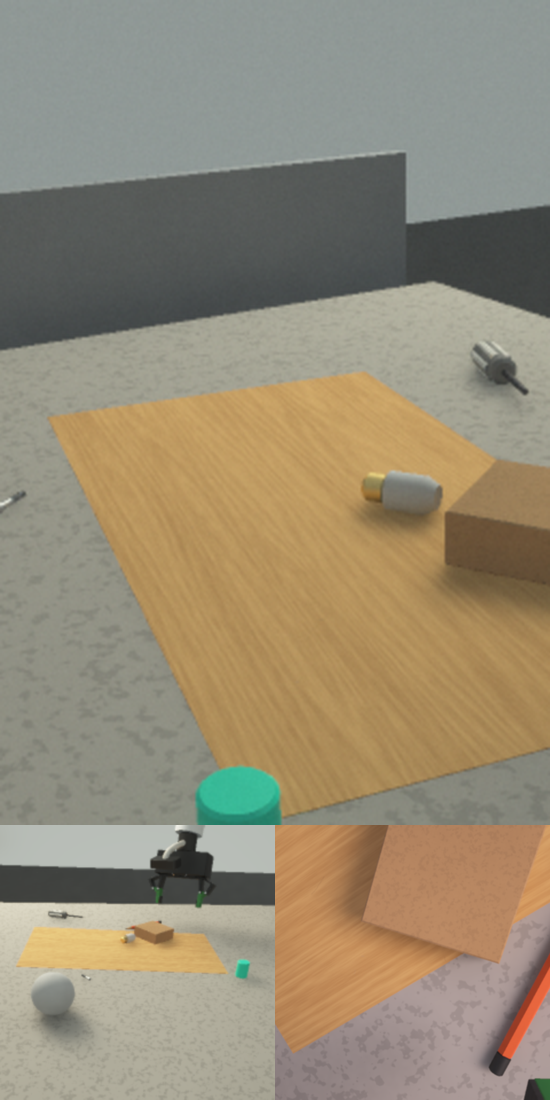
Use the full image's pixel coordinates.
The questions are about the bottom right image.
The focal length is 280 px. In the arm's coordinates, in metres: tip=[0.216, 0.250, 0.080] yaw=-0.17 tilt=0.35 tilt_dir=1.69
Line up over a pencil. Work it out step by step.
Pencil: pixel (543, 982)
Going straight down, the gripper lands at: (411, 1035)
Offset right in the picture ≈ 0.075 m
Offset up in the picture ≈ 0.037 m
Picture right, in the arm's axes = (cos(yaw), sin(yaw)) = (cos(-0.17), sin(-0.17)) = (0.986, -0.169)
Picture up, in the arm's axes = (-sin(yaw), cos(yaw)) = (0.169, 0.986)
Move = offset right × picture right + offset up × picture up = 0.075 × (0.986, -0.169) + 0.037 × (0.169, 0.986) = (0.080, 0.024) m
Goal = tip + move = (0.216, 0.250) + (0.080, 0.024) = (0.296, 0.274) m
Distance to move = √(0.080² + 0.024²) = 0.084 m
Lined up to begin with (within 0.02 m)? 0.084 ≥ 0.02, so no
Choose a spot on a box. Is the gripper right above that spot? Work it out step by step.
Box: pixel (453, 884)
Going straight down, the gripper lands at: (411, 1035)
Offset right in the picture ≈ 0.024 m
Offset up in the picture ≈ 0.087 m
Picture right, in the arm's axes = (cos(yaw), sin(yaw)) = (cos(-0.17), sin(-0.17)) = (0.986, -0.169)
Picture up, in the arm's axes = (-sin(yaw), cos(yaw)) = (0.169, 0.986)
Move = offset right × picture right + offset up × picture up = 0.024 × (0.986, -0.169) + 0.087 × (0.169, 0.986) = (0.038, 0.082) m
Goal = tip + move = (0.216, 0.250) + (0.038, 0.082) = (0.254, 0.332) m
Distance to move = √(0.038² + 0.082²) = 0.090 m
Lined up (within 0.02 m)? 0.090 ≥ 0.02, so no
